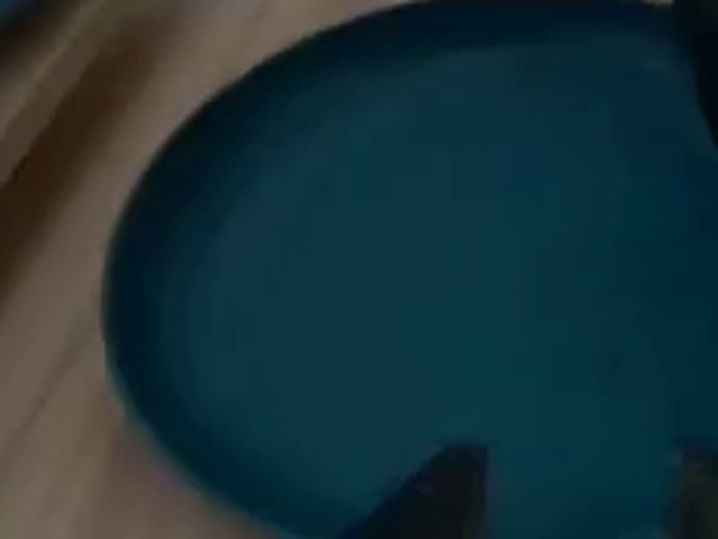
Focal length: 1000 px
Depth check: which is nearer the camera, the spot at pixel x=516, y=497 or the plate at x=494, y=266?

The spot at pixel x=516, y=497

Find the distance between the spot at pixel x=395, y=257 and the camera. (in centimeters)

28.3cm

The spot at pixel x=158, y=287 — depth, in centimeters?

27.9cm

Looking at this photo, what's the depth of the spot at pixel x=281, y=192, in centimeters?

30.5cm

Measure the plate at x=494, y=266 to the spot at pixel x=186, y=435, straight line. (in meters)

0.093m

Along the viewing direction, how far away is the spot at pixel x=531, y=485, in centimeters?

22.7cm

